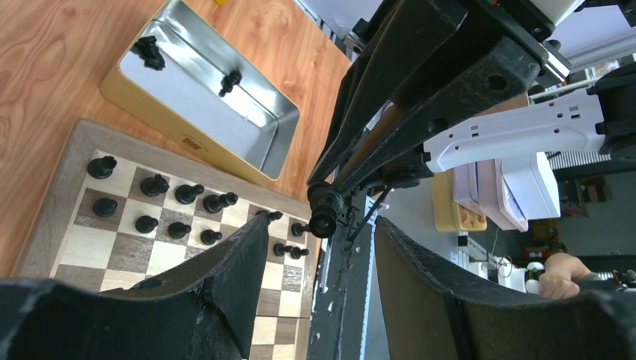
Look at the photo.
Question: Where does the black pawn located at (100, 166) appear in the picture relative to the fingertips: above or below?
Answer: above

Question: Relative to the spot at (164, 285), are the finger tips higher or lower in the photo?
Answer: higher

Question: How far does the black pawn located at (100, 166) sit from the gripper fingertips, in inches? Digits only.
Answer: 8.2

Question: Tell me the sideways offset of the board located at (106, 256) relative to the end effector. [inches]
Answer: 6.8 to the left

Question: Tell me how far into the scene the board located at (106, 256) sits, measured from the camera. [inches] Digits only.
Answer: 10.1

